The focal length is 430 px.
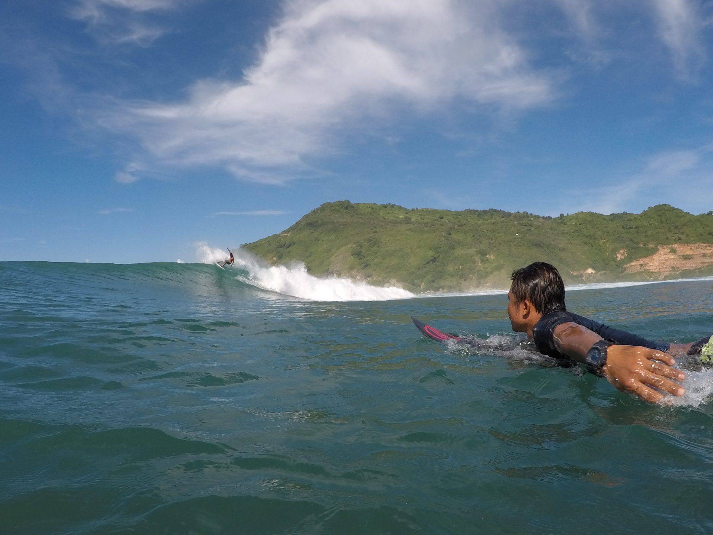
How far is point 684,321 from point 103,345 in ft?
30.6

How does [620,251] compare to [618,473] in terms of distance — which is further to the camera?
[620,251]

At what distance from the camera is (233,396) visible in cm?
353

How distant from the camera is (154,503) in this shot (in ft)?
5.94

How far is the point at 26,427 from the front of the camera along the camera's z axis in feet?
8.66

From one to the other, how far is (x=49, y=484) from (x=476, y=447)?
2.11m

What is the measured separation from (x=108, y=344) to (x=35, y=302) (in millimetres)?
4776

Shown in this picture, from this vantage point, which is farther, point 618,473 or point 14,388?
point 14,388

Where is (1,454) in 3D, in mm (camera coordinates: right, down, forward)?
(-1878, 991, 2285)

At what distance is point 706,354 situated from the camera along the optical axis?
11.0ft

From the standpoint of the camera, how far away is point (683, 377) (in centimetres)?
222

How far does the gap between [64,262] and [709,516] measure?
21379mm

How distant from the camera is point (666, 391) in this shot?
2281 mm

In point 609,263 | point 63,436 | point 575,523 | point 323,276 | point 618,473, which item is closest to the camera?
point 575,523

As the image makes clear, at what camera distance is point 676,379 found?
2303mm

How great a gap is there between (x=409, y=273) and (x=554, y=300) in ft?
171

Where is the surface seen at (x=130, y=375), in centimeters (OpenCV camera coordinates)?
(-214, 102, 409)

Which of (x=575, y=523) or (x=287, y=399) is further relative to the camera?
(x=287, y=399)

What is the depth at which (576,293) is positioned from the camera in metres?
22.8

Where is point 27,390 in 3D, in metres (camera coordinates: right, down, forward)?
(-2.61, 0.97, 3.42)

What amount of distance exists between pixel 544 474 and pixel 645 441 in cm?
75

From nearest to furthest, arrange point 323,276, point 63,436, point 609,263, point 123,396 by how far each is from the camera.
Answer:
point 63,436, point 123,396, point 609,263, point 323,276

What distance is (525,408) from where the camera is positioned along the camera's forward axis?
10.2ft
